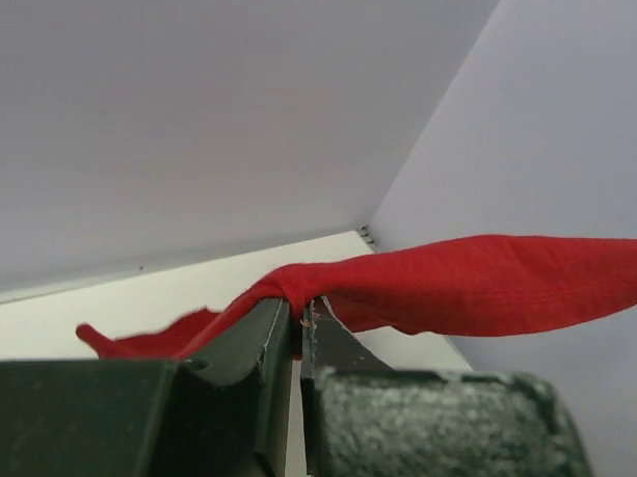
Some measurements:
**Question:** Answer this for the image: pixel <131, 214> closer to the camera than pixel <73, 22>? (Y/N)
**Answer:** N

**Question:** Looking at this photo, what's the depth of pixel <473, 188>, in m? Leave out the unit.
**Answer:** 0.958

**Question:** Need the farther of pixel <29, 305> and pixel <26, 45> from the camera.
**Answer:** pixel <29, 305>

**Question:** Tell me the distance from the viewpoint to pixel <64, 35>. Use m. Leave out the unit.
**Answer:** 0.486

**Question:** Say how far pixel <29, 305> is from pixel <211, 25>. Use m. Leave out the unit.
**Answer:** 0.571

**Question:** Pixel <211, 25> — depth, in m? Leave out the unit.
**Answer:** 0.569

